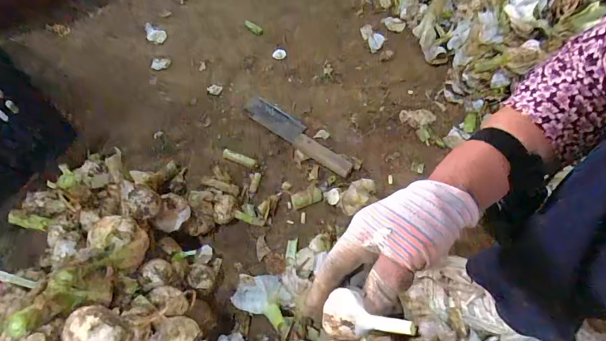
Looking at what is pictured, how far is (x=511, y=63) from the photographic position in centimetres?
60.4

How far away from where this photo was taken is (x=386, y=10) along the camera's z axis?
802mm

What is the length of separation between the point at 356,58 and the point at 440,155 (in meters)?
0.277

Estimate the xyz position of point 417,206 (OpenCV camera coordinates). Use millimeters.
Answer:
(94, 30, 282)

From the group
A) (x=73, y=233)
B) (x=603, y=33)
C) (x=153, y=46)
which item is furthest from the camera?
(x=153, y=46)

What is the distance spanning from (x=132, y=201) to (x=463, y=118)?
1.926 ft

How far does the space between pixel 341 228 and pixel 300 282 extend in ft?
0.377

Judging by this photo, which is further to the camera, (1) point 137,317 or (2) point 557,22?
(2) point 557,22

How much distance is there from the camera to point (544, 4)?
0.629m

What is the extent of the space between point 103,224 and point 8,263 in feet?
0.770

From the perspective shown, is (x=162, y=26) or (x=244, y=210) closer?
(x=244, y=210)

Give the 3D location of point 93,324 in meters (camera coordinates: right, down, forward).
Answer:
(-0.187, 0.138, 0.311)

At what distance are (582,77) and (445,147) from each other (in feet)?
1.075

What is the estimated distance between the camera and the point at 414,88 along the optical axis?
705mm

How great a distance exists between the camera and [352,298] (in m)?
0.279

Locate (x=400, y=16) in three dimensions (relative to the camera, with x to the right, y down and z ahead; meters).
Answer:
(0.224, -0.354, 0.794)

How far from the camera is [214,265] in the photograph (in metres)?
0.522

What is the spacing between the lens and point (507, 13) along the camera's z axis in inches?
25.75

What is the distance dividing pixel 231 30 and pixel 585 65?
633 mm

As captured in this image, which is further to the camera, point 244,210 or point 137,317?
point 244,210

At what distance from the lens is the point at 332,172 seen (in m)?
0.609

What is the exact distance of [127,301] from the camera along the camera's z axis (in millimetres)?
407

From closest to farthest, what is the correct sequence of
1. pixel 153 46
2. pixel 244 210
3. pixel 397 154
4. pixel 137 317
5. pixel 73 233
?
pixel 137 317 → pixel 73 233 → pixel 244 210 → pixel 397 154 → pixel 153 46
